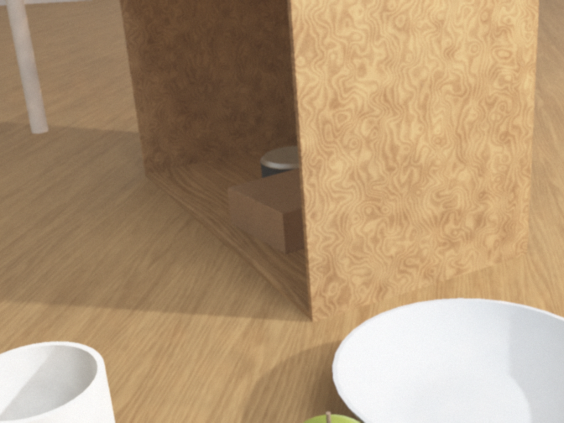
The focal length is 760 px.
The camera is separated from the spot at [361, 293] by 25 in.
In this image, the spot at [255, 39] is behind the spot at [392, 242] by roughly 16 in.
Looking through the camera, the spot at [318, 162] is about 23 in away.
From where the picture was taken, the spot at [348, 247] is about 24 in away.
